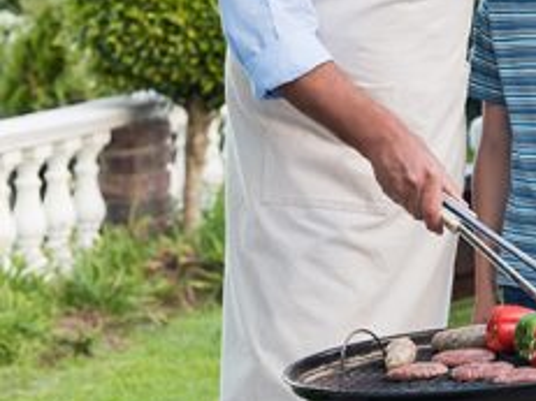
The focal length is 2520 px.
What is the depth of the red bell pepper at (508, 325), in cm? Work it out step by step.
Opposite edges: (518, 305), (492, 350)
Real size ≈ 7.2 cm
Size in the image = √((518 - 492)² + (350 - 305)²) = 52 px
Depth = focal length × real size / size in the image = 2520 × 7.2 / 52 = 348.9 cm
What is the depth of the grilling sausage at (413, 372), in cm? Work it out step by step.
Opposite edges: (386, 373), (448, 369)
Real size ≈ 8.3 cm
Size in the image = √((448 - 386)² + (373 - 369)²) = 62 px
Depth = focal length × real size / size in the image = 2520 × 8.3 / 62 = 337.4 cm
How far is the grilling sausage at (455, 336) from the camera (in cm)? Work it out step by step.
Opposite edges: (431, 340), (486, 334)
Real size ≈ 7.8 cm
Size in the image = √((486 - 431)² + (340 - 334)²) = 55 px
Depth = focal length × real size / size in the image = 2520 × 7.8 / 55 = 357.4 cm
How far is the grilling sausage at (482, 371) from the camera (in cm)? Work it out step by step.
Opposite edges: (449, 372), (512, 371)
Real size ≈ 8.2 cm
Size in the image = √((512 - 449)² + (372 - 371)²) = 63 px
Depth = focal length × real size / size in the image = 2520 × 8.2 / 63 = 328.0 cm
